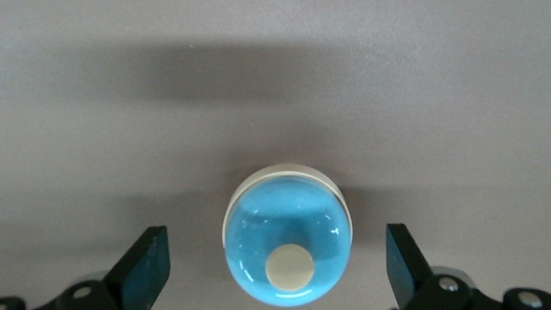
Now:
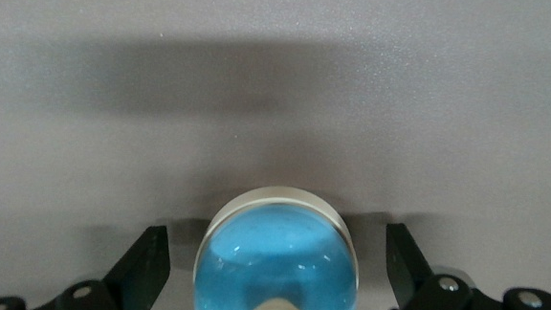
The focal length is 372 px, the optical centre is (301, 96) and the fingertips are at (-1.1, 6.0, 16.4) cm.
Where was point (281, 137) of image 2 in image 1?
[288, 124]
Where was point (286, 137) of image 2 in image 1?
[292, 124]
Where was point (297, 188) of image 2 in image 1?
[304, 164]
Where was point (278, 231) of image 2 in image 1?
[288, 196]
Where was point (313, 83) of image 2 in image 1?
[312, 80]
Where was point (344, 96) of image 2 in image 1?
[338, 90]
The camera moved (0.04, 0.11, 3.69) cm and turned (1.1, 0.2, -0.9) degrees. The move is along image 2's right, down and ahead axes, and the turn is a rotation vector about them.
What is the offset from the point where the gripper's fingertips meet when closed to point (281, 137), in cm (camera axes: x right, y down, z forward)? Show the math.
Match in image 1: (288, 124)
Lens distortion: small
Corrected for the turn = (288, 124) rotated by (-1.1, -0.2, 0.9) degrees = (286, 131)
Shift in y = 131 − 137 = -6 px, too small to triangulate
Depth by eye ≈ 15.0 cm
Right of the camera = (x − centre x) × depth ÷ focal length = (281 − 301) × 15.0 ÷ 372 = -0.8 cm
Down from the camera = (y − centre y) × depth ÷ focal length = (137 − 96) × 15.0 ÷ 372 = 1.7 cm
From the fingertips = (right, down, depth) − fingertips = (-0.8, 1.7, 15.0) − (-1.1, 6.0, 16.4) = (0.3, -4.3, -1.4) cm
Would the fingertips close on that exact spot? no
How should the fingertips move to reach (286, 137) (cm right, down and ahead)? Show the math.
Match in image 1: (292, 124)
Lens distortion: small
Corrected for the turn = (292, 124) rotated by (-1.1, -0.2, 0.9) degrees = (290, 131)
Shift in y = 131 − 137 = -6 px, too small to triangulate
Depth by eye ≈ 15.0 cm
Right of the camera = (x − centre x) × depth ÷ focal length = (286 − 301) × 15.0 ÷ 372 = -0.6 cm
Down from the camera = (y − centre y) × depth ÷ focal length = (137 − 96) × 15.0 ÷ 372 = 1.7 cm
From the fingertips = (right, down, depth) − fingertips = (-0.6, 1.7, 15.0) − (-1.1, 6.0, 16.4) = (0.5, -4.3, -1.4) cm
Would the fingertips close on that exact spot? no
